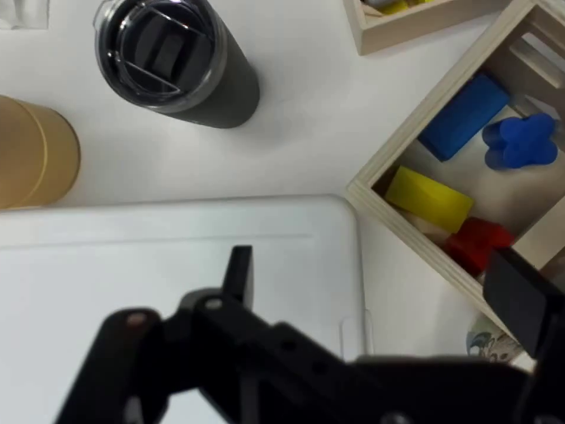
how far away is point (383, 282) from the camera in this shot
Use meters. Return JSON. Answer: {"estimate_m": 0.365}
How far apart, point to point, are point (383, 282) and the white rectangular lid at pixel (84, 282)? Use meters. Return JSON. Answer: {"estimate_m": 0.230}
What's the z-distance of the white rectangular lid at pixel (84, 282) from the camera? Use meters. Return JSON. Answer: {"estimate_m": 0.265}
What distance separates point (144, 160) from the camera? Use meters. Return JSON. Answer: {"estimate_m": 0.389}
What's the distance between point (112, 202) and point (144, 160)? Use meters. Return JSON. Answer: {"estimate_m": 0.049}
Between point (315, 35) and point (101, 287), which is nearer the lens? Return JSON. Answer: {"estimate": "point (101, 287)"}
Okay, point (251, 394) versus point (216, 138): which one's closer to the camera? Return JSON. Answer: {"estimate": "point (251, 394)"}
